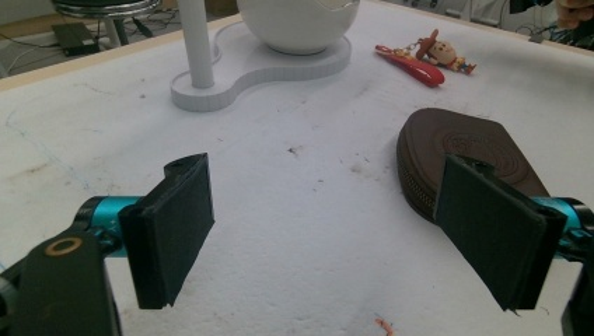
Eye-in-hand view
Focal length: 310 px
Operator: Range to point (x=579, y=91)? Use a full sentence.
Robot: The distance between the lens and point (x=579, y=91) is 370 mm.
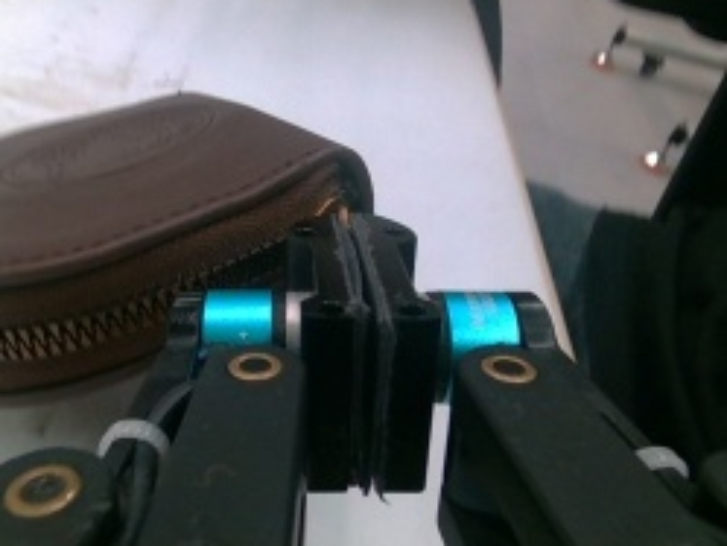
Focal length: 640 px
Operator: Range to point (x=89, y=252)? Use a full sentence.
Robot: The distance between the lens and point (x=89, y=252) is 105 mm.
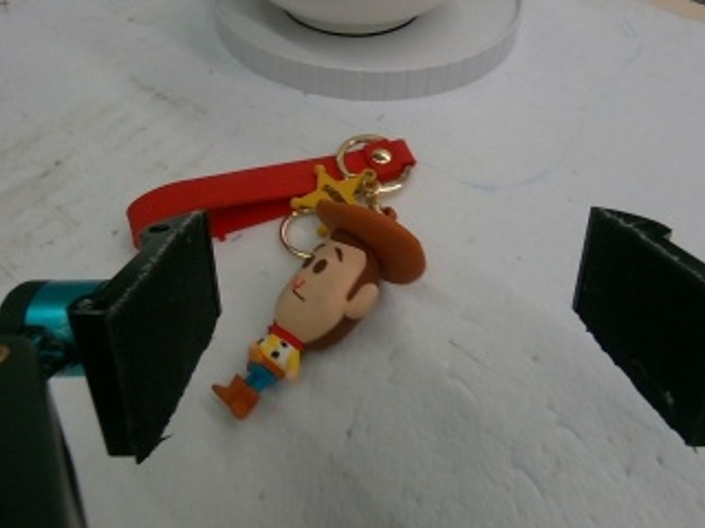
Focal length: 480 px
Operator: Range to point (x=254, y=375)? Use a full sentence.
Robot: The distance between the lens and point (x=254, y=375) is 133 mm.
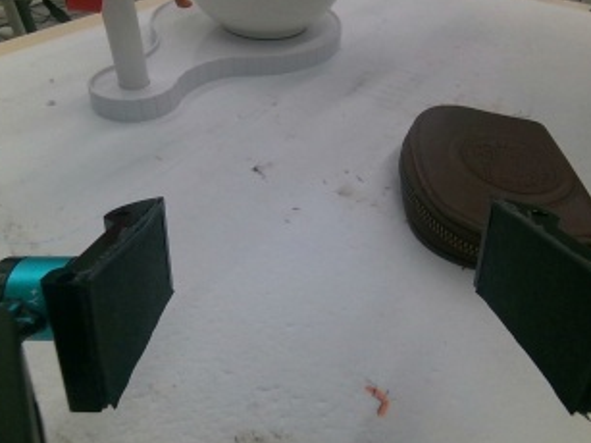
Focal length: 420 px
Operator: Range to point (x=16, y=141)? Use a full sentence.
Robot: The distance between the lens and point (x=16, y=141) is 243 mm.
